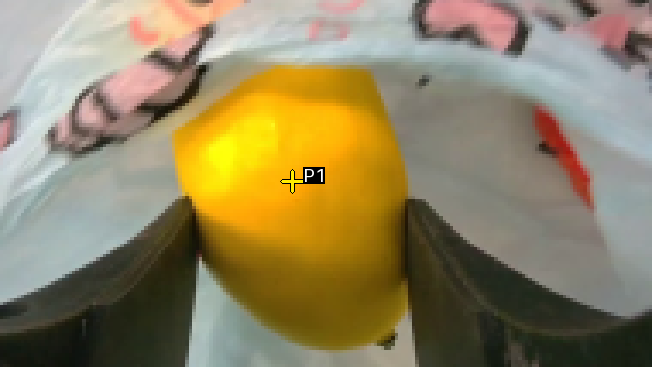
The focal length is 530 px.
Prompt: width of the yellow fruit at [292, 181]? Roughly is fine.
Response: Something like 5 cm.

